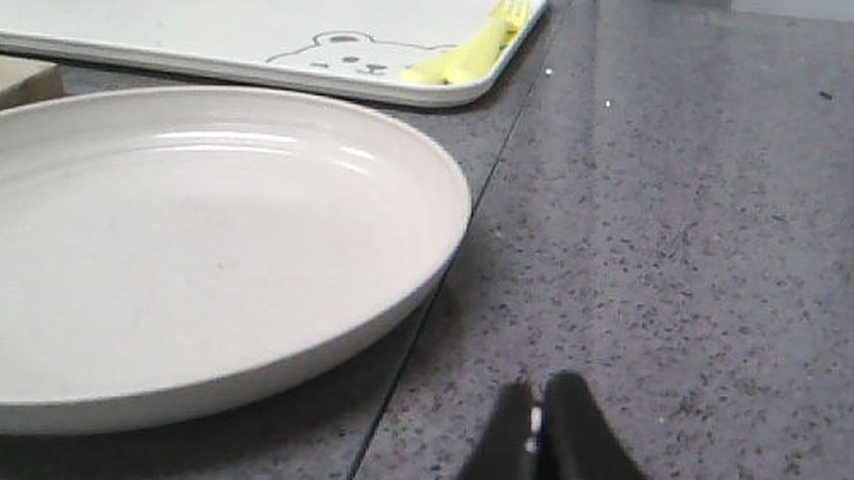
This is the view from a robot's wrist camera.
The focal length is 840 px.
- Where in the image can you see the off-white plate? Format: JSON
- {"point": [183, 251]}
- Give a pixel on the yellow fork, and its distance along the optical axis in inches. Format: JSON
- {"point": [473, 46], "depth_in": 18.6}
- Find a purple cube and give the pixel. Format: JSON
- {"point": null}
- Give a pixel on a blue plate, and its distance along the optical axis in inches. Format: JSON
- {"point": null, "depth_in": null}
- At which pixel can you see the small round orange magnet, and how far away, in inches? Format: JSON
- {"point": null, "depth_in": null}
